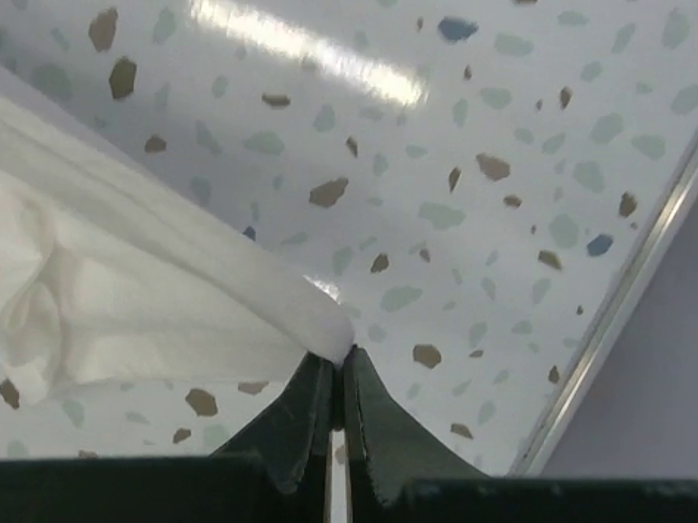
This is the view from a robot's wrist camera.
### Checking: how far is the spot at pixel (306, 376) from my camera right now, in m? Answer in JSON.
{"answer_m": 0.119}

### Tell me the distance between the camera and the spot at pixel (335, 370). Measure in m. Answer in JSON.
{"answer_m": 0.127}

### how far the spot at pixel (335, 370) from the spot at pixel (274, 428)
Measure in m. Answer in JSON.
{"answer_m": 0.038}

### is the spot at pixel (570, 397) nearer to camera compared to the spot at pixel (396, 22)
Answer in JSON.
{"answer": false}

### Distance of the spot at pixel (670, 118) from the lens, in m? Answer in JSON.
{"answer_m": 0.317}

